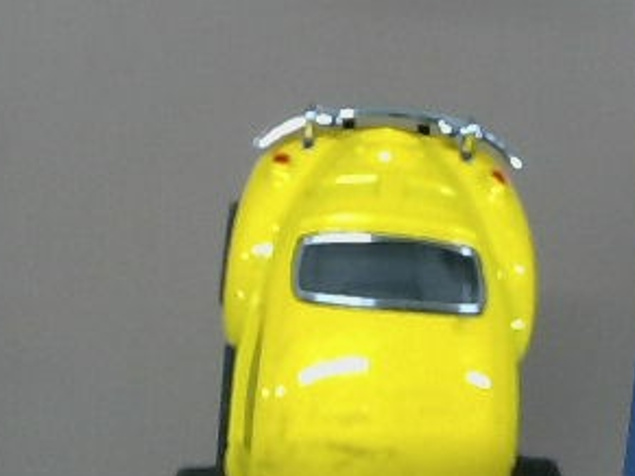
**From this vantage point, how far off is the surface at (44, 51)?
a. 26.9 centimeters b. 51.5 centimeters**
a. 26.9 centimeters

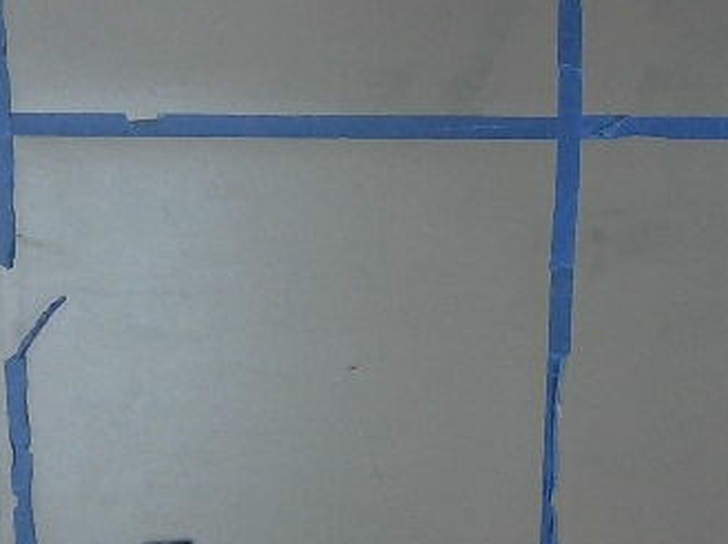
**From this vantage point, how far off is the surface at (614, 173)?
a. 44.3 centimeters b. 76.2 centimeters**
a. 44.3 centimeters

